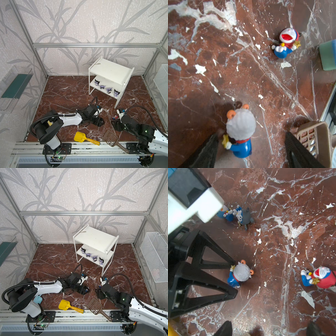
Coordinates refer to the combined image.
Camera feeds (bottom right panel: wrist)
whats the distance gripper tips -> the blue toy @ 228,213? 0.234 meters
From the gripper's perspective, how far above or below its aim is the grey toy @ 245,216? Up by 0.058 meters
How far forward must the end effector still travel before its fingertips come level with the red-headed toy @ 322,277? 0.067 meters
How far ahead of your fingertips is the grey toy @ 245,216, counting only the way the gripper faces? 0.184 meters
